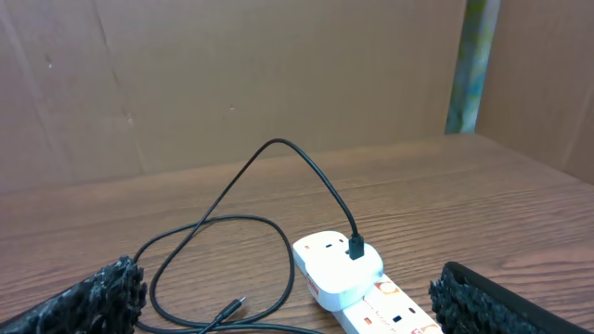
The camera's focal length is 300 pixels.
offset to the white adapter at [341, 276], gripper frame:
Right by 4.0 centimeters, down by 12.8 centimeters, forward by 12.9 centimeters
